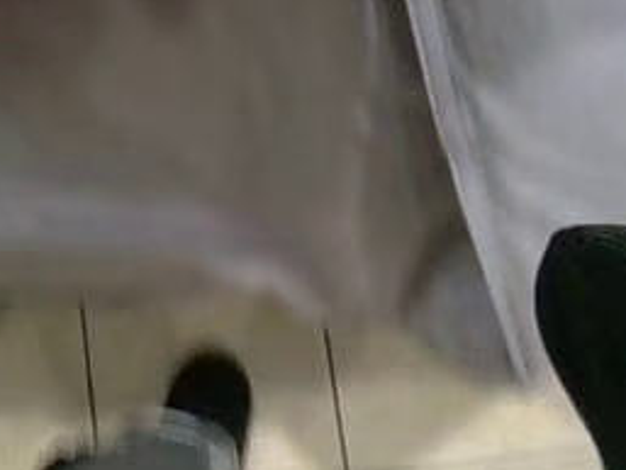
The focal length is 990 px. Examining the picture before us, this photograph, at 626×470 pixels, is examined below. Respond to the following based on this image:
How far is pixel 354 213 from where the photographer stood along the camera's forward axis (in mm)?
423

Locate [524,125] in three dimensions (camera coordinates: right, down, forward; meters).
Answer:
(0.069, -0.036, 0.333)

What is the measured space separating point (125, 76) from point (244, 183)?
7.9cm

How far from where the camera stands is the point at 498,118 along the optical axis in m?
0.33

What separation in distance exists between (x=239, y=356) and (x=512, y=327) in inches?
14.19

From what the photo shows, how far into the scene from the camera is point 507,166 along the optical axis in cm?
34.5

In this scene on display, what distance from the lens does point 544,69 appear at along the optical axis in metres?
0.32

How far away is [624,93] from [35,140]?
0.670 ft

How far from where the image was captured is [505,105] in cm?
32.9

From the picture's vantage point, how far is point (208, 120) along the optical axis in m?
0.37

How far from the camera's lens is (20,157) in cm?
36.5

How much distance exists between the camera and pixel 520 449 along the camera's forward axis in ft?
2.44

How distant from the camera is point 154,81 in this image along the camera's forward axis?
34.7cm

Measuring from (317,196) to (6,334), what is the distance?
407 mm

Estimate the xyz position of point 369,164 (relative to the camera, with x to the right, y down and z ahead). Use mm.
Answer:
(21, -28, 395)

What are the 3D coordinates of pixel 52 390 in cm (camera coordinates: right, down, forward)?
(-19.5, 11.7, 72.8)
